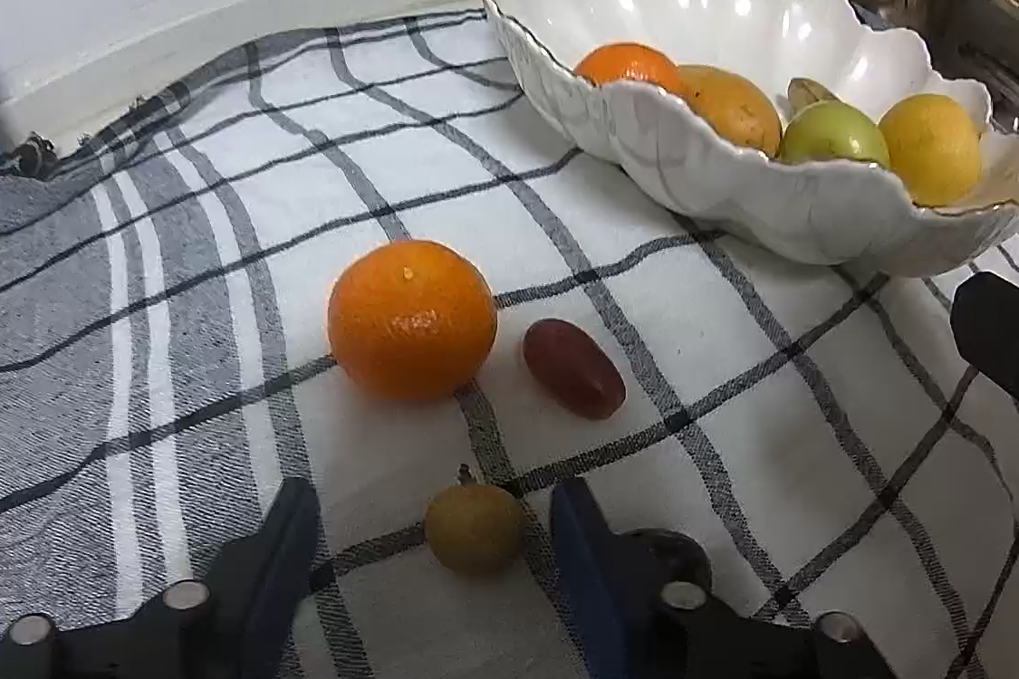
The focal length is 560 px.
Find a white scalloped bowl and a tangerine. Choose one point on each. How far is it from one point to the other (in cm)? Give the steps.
White scalloped bowl: pixel (819, 213), depth ~ 12.9 cm
Tangerine: pixel (411, 310), depth ~ 14.0 cm
Offset across the image ~ 12.0 cm
Depth offset = 14.0 - 12.9 = 1.1 cm
Straight-line distance = sqrt(offset across the image**2 + depth offset**2) = sqrt(12.0**2 + 1.1**2) = 12.1 cm
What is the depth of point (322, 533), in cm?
13.6
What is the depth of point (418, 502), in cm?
14.0
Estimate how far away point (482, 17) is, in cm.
33.3
